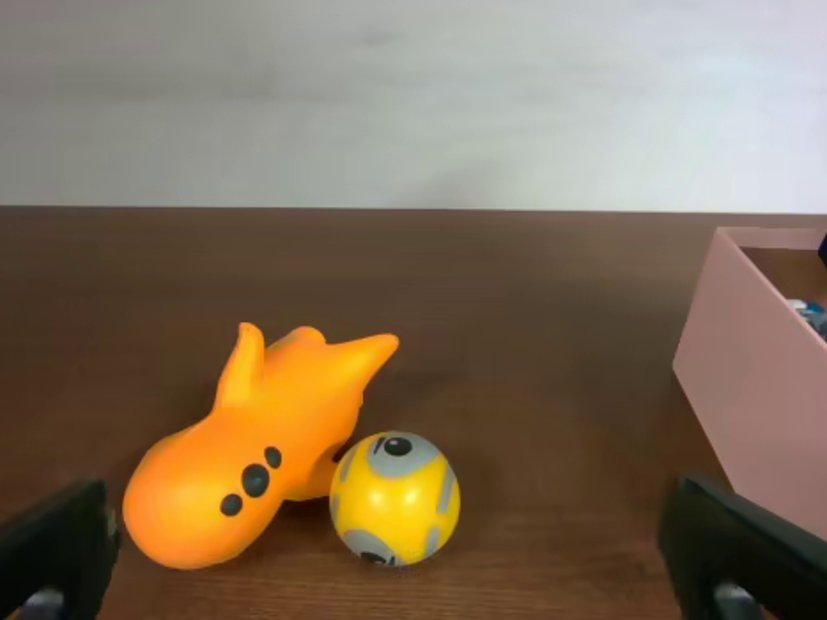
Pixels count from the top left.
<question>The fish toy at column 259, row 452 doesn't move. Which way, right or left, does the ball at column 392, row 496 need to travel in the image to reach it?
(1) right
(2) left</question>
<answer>2</answer>
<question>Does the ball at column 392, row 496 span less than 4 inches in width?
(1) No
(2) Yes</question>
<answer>2</answer>
